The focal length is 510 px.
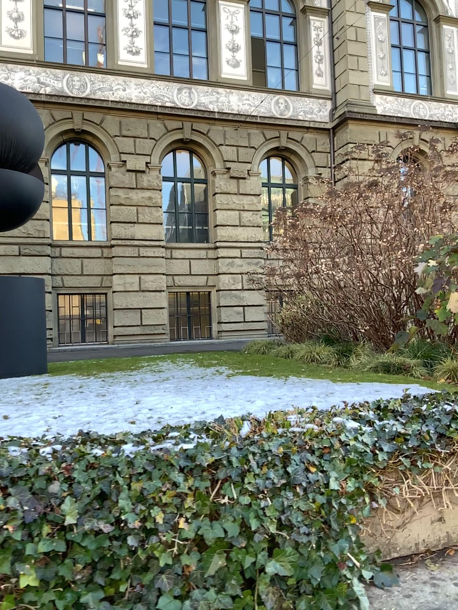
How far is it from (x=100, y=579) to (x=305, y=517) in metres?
0.73

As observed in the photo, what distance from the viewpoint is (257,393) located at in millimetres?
4137

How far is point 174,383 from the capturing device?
15.9 feet

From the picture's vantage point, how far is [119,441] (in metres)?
2.02

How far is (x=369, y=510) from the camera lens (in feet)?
6.89

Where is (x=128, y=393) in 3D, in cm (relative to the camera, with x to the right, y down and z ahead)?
(-84, 80, 427)

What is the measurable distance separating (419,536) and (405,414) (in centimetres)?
53

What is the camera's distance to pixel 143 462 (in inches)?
73.8

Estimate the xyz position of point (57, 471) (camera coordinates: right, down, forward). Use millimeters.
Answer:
(-587, 597, 1739)

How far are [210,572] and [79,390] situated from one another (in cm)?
313

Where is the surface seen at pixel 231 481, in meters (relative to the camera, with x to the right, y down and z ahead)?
(0.01, 0.67, 1.85)

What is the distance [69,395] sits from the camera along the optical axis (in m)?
4.28

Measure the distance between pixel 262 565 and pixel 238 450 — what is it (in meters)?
0.42

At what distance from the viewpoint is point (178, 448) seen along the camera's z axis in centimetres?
200

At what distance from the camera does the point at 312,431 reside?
2.19 metres

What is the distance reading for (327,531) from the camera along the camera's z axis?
184 centimetres

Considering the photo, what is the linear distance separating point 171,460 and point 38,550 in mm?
537
